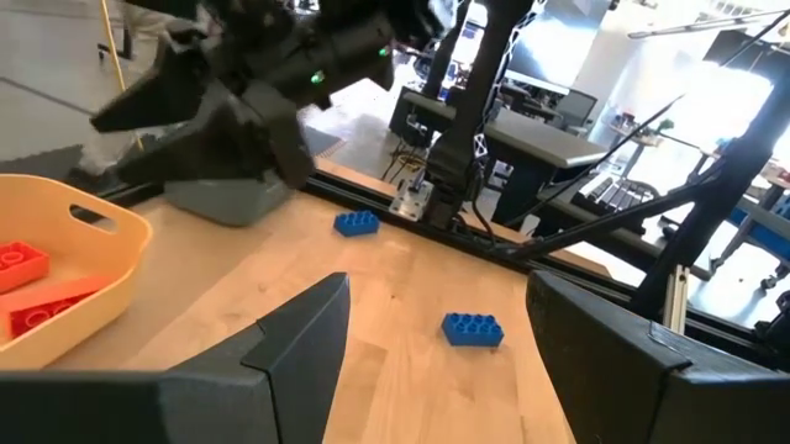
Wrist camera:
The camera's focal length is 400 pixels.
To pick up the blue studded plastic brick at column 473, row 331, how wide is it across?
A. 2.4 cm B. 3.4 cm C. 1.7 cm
B
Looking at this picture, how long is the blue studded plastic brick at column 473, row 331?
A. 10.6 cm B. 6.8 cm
B
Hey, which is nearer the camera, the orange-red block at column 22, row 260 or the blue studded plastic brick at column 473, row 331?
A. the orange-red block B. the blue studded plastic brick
A
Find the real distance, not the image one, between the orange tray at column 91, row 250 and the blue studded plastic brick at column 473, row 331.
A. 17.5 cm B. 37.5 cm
B
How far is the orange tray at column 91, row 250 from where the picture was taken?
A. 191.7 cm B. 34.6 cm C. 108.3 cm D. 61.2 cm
B
